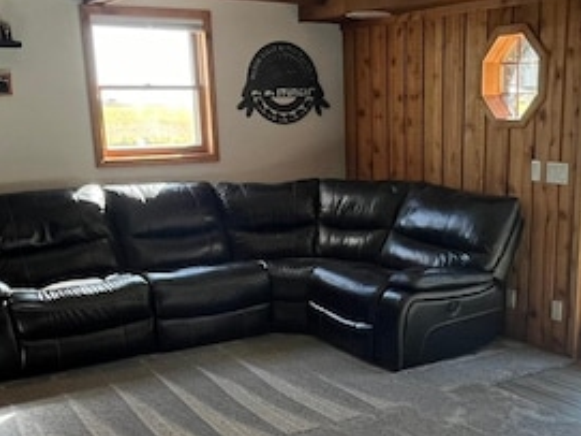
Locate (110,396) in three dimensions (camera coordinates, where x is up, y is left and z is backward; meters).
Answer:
(-0.98, 0.98, -4.18)

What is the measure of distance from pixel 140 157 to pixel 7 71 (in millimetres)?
1024

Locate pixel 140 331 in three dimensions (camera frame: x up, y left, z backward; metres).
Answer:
(-0.72, 0.92, -4.80)

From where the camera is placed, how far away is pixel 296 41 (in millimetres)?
6466

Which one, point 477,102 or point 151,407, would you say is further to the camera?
point 477,102

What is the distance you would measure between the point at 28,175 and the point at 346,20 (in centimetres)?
275

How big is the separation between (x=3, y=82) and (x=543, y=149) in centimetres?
354

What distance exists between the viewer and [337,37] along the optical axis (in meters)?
6.65

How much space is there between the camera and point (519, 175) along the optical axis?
193 inches

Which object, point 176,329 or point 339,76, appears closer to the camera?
point 176,329

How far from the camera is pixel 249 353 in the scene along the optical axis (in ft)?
16.0

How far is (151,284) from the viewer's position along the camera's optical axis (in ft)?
16.1

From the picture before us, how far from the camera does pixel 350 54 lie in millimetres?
6610

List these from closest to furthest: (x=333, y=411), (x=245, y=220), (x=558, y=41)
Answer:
1. (x=333, y=411)
2. (x=558, y=41)
3. (x=245, y=220)

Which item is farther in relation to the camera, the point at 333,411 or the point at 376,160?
the point at 376,160

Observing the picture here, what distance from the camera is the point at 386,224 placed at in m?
5.53

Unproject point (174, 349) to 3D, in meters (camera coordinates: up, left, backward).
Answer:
(-0.86, 0.74, -4.95)

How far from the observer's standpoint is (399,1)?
5.15 metres

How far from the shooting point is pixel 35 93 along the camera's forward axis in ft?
18.1

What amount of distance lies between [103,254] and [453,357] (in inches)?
95.1

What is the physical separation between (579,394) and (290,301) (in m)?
2.12

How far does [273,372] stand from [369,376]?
0.58 meters

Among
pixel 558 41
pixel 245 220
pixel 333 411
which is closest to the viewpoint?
pixel 333 411
